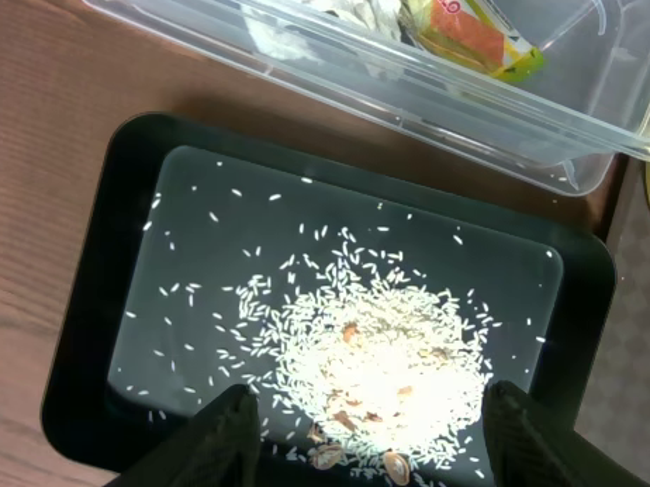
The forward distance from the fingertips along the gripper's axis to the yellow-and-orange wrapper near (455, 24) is 21.0 centimeters.
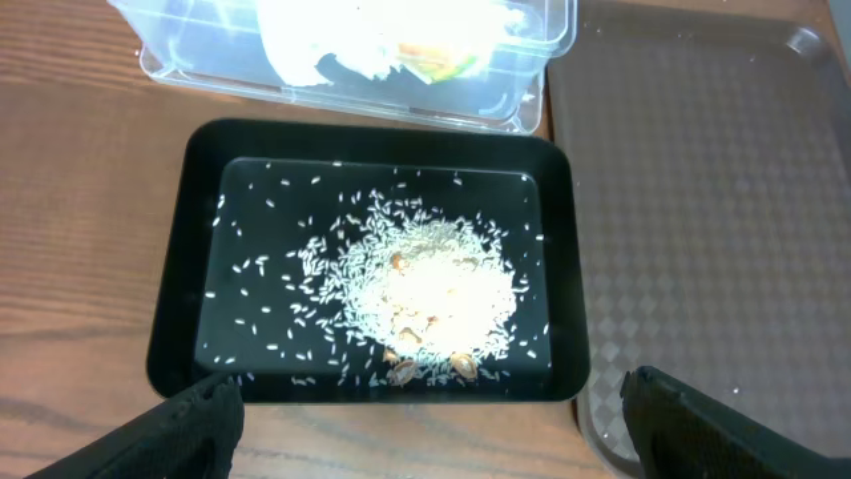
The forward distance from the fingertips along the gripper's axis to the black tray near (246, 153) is 25.1 centimeters.
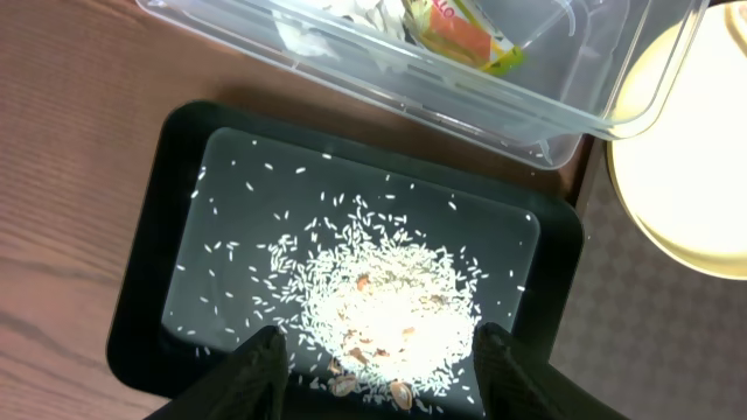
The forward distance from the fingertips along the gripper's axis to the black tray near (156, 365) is 11.6 centimeters.
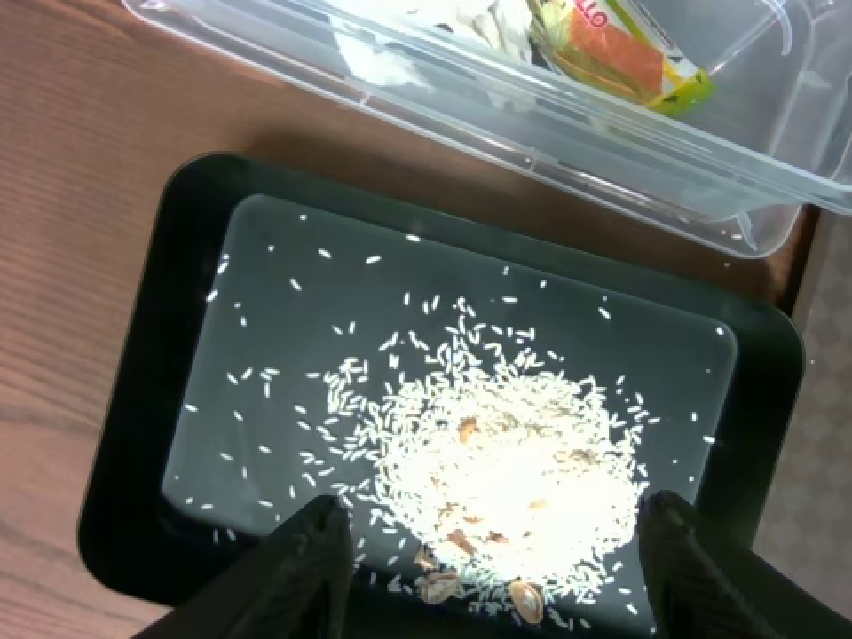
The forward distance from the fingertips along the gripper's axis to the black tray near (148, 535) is 12.3 centimeters.
